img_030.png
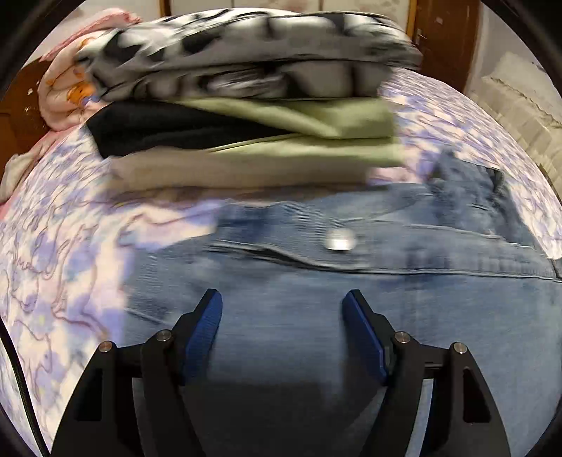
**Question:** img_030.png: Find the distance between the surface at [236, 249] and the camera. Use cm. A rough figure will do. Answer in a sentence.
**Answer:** The range from the camera to the surface at [236, 249] is 12 cm.

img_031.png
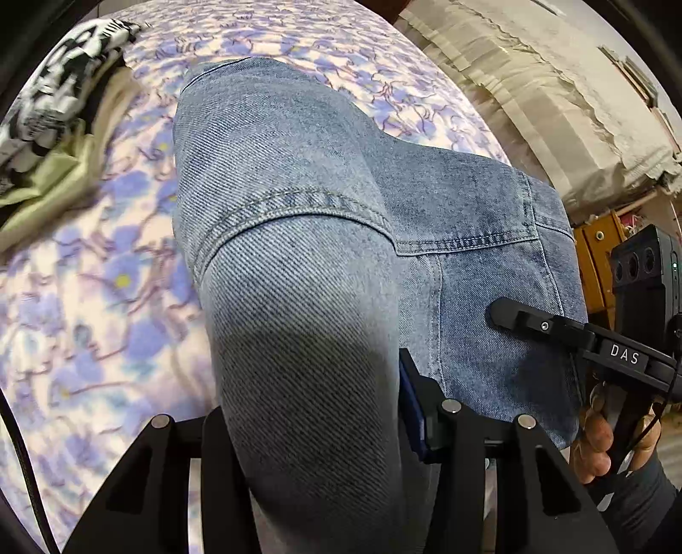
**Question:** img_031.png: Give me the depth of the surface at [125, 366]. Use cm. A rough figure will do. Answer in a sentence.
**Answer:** The image puts the surface at [125, 366] at a depth of 15 cm.

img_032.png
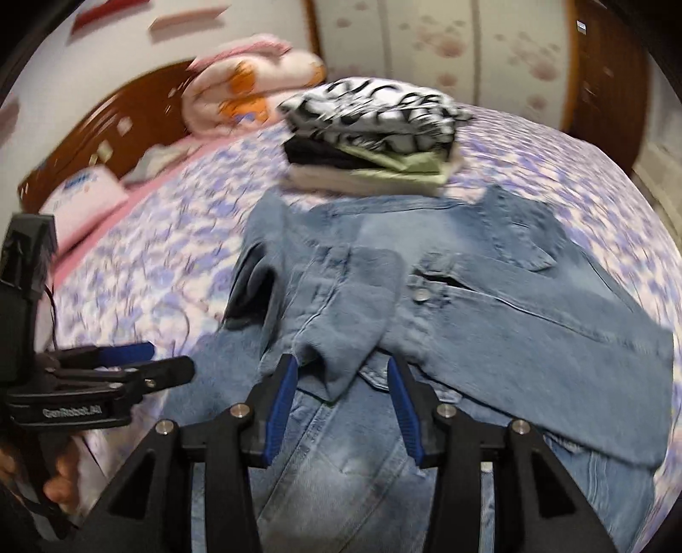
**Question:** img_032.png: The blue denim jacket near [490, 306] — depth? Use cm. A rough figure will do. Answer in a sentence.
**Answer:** Seen from the camera, the blue denim jacket near [490, 306] lies at a depth of 23 cm.

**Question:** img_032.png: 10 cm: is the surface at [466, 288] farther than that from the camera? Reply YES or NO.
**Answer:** YES

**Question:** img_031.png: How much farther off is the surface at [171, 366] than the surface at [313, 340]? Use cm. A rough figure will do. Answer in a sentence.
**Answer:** Compared with the surface at [313, 340], the surface at [171, 366] is farther from the lens by 11 cm.

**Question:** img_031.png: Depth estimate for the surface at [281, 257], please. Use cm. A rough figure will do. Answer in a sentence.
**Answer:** The surface at [281, 257] appears at a camera distance of 6 cm.

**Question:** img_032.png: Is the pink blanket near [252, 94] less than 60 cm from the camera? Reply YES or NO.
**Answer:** NO

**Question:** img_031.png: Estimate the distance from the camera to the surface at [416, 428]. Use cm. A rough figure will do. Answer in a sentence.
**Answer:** The distance between the lens and the surface at [416, 428] is 7 cm.

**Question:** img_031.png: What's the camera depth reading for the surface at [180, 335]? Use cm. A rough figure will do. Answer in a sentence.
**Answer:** Seen from the camera, the surface at [180, 335] lies at a depth of 18 cm.

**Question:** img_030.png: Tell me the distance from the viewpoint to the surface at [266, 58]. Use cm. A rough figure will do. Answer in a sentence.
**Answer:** Measured from the camera, the surface at [266, 58] is 9 cm away.

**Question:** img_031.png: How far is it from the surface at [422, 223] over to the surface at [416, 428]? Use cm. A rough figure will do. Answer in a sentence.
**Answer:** Going straight from the surface at [422, 223] to the surface at [416, 428] covers 15 cm.

